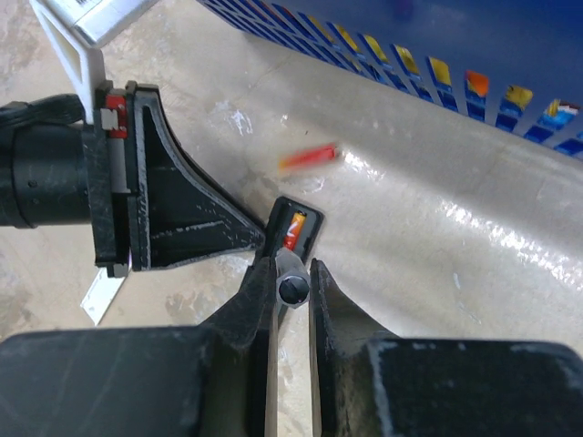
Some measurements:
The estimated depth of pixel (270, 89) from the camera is 27 centimeters.
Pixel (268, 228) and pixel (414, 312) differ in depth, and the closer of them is pixel (414, 312).
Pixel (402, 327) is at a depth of 22 centimeters.
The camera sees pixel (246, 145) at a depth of 28 centimeters.
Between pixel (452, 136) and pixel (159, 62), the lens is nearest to pixel (452, 136).
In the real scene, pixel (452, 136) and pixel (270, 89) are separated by 14 centimeters, point to point.
